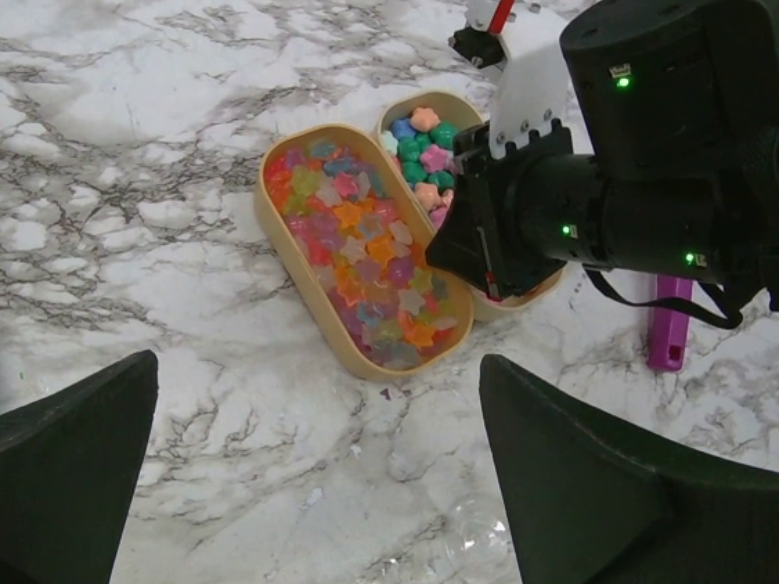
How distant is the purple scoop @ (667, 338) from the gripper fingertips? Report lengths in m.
It's 0.423 meters.

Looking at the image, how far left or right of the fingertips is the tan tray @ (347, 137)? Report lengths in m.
It comes to 0.011 meters to the right.

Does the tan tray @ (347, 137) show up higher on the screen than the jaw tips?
Yes.

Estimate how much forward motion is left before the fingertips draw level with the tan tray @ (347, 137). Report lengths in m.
It's 0.274 meters.

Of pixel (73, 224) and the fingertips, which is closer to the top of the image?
Pixel (73, 224) is nearer the top of the image than the fingertips.

